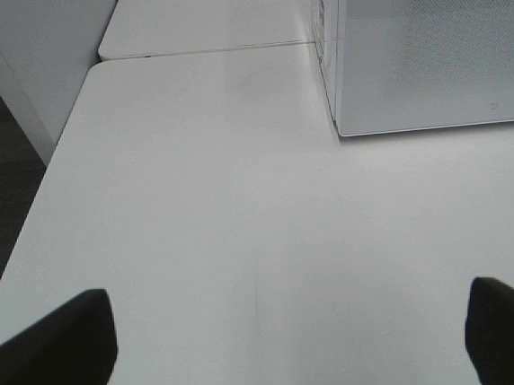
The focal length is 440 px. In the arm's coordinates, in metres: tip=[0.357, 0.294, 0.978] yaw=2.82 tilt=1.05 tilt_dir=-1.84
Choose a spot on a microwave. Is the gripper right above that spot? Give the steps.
Microwave: at (408, 65)
Where the gripper would land: below the picture
Offset right in the picture ≈ 0.116 m
Offset up in the picture ≈ 0.347 m
Picture right, in the arm's axes = (cos(yaw), sin(yaw)) = (cos(2.82), sin(2.82)) = (-0.949, 0.316)
Picture up, in the arm's axes = (-sin(yaw), cos(yaw)) = (-0.316, -0.949)
Move = offset right × picture right + offset up × picture up = 0.116 × (-0.949, 0.316) + 0.347 × (-0.316, -0.949) = (-0.220, -0.293) m
New position = tip + move = (0.357, 0.294) + (-0.220, -0.293) = (0.137, 0.001) m
Length of the move = √((-0.220)² + (-0.293)²) = 0.366 m
Lined up (within 0.02 m)? 0.366 ≥ 0.02, so no
